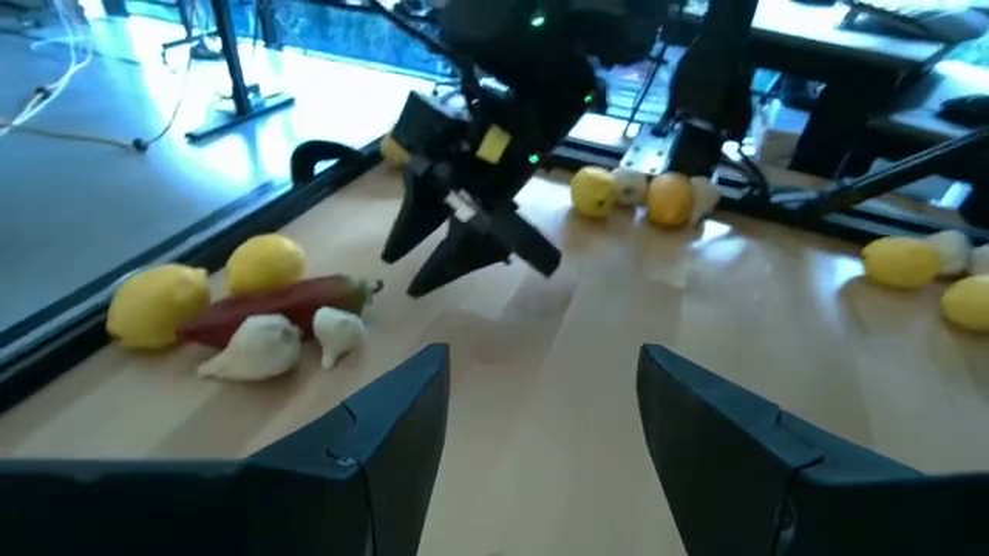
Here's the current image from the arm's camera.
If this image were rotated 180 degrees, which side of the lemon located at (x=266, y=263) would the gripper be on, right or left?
left

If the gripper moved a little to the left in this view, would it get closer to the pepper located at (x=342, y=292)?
yes

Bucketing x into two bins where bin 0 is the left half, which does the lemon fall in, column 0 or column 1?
column 0

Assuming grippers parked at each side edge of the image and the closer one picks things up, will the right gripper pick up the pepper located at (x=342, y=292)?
no

